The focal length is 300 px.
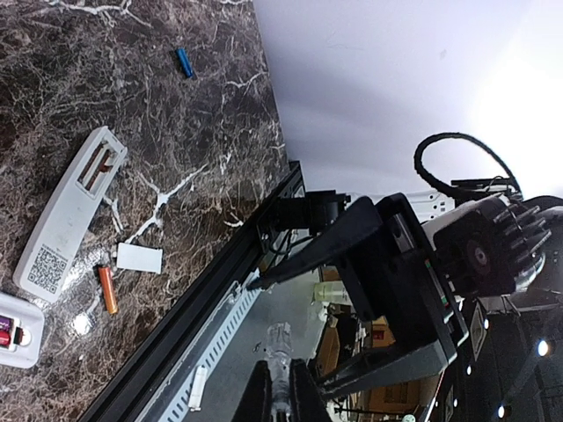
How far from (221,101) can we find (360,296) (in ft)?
1.187

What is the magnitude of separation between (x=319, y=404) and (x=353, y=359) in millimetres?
124

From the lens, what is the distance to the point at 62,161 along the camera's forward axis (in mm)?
203

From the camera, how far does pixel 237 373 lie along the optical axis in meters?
0.429

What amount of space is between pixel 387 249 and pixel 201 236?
0.268 m

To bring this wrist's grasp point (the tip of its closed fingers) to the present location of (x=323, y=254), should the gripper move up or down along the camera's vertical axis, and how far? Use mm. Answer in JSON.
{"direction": "up", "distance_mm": 32}

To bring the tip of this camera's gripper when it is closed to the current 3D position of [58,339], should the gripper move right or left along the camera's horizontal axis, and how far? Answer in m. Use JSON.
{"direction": "left", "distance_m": 0.176}

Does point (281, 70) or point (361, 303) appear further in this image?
point (281, 70)

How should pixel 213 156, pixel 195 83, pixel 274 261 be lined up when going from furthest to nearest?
pixel 274 261 > pixel 213 156 > pixel 195 83

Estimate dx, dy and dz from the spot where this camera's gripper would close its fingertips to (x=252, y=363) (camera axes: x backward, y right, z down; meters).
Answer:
(-0.383, -0.040, 0.207)

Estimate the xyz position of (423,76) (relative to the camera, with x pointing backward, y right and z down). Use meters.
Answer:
(-0.577, 0.337, -0.305)

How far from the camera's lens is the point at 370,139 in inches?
27.12

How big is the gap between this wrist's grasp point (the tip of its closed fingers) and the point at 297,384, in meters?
0.019

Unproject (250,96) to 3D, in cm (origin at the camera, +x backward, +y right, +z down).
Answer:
(-52.7, -4.3, -21.3)

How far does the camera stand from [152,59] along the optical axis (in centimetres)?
29.8

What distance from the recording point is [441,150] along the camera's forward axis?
64.7 centimetres

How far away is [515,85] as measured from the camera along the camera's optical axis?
0.495 m

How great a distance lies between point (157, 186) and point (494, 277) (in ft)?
1.011

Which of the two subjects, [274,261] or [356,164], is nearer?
[274,261]

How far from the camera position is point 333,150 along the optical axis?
73.5 cm

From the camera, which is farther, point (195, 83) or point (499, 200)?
point (195, 83)

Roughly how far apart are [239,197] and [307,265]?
1.119 ft

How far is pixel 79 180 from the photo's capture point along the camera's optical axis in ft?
0.664

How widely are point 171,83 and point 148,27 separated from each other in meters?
0.076

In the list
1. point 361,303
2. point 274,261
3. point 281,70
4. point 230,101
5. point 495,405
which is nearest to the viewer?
point 361,303

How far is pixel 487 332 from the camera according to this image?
3961 mm

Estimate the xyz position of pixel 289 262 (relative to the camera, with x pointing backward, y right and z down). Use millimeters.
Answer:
(-151, 8, 25)
